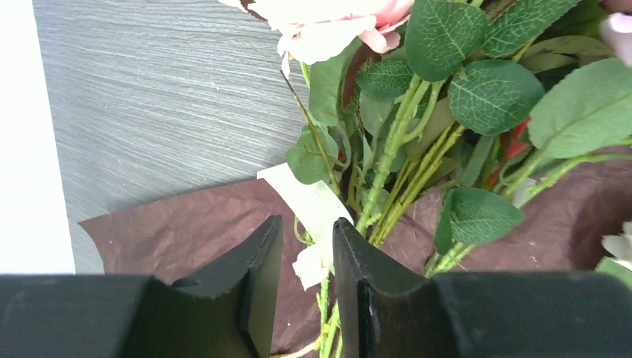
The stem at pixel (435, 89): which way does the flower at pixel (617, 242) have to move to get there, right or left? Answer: left
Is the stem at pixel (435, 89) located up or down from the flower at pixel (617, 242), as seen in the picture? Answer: up
